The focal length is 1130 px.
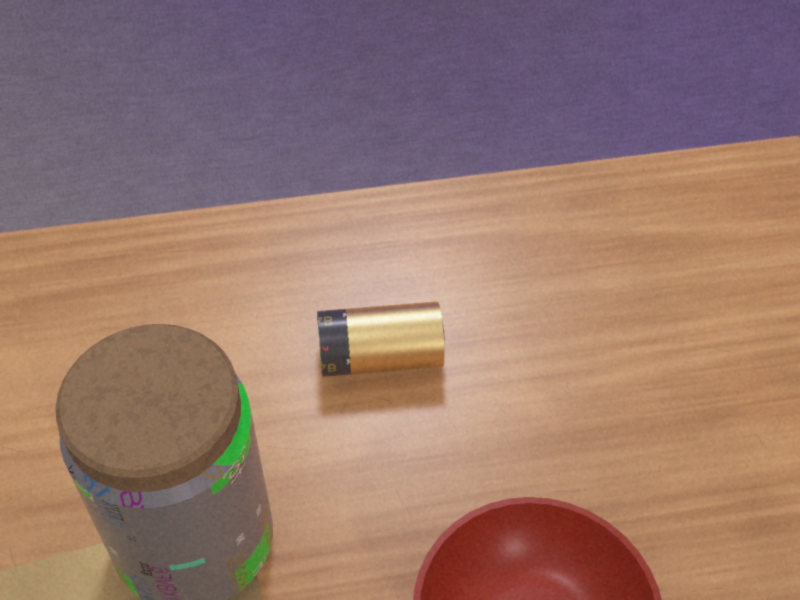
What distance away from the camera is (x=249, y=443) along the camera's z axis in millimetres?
434

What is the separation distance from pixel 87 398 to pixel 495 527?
0.19 m

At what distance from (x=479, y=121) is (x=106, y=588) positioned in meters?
1.53

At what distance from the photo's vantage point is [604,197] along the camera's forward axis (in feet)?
2.11

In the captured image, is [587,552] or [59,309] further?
[59,309]

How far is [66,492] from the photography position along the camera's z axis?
1.740ft

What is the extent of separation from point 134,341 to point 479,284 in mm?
228

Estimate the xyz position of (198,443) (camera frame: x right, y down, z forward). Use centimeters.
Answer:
(-7.2, 5.1, 40.4)

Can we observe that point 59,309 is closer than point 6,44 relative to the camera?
Yes

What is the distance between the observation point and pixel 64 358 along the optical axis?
576 mm

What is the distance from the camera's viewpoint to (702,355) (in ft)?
1.90

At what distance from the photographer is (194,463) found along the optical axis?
0.40 meters

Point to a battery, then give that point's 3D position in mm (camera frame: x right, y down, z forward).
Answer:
[381, 338], at (-9, 19, 547)

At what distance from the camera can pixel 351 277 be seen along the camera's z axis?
608mm

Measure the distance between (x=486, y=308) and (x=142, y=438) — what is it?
0.24 metres

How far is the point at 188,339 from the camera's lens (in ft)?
1.42

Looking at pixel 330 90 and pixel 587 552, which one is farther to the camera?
pixel 330 90

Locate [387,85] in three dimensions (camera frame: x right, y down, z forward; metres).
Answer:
(-0.022, -0.380, 1.996)
